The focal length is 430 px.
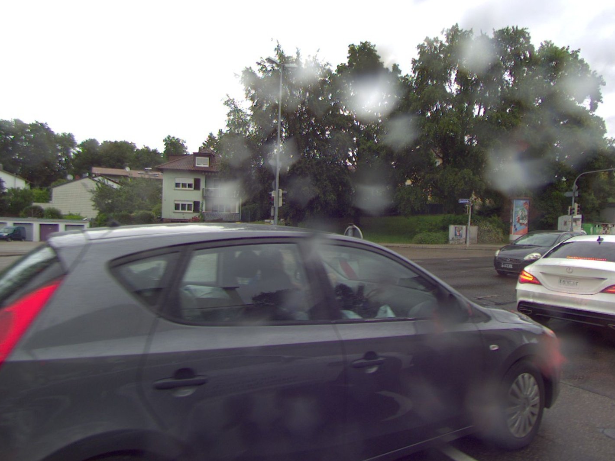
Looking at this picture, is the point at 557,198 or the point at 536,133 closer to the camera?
the point at 536,133

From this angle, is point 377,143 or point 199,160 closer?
point 377,143

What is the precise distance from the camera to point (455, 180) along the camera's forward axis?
103 ft

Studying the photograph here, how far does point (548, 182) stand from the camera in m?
38.7

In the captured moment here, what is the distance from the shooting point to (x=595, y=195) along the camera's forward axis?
43.0 m

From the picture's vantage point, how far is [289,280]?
11.9 feet

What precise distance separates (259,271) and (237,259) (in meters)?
0.21

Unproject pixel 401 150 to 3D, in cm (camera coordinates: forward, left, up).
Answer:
(3516, -774, 633)

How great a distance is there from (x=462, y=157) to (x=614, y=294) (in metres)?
32.1

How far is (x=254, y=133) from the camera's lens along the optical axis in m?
34.3

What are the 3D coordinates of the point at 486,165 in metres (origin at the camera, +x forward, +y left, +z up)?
(31.77, -13.24, 4.63)

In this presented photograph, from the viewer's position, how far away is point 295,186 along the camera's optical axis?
3559cm

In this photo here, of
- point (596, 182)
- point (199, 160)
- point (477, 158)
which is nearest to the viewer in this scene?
point (477, 158)

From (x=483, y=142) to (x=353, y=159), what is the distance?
53.5 feet

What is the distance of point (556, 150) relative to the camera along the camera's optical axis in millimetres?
37671

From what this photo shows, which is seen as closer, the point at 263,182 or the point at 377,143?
the point at 263,182

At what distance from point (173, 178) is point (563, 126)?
4157cm

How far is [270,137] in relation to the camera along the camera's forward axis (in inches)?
1383

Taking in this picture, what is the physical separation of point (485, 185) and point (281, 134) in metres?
17.9

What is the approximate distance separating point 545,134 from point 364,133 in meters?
16.2

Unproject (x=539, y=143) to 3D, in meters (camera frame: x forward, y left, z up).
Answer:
(34.62, -18.74, 6.77)

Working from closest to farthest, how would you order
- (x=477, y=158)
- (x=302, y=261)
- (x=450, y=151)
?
(x=302, y=261) → (x=477, y=158) → (x=450, y=151)

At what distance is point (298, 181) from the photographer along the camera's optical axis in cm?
3602
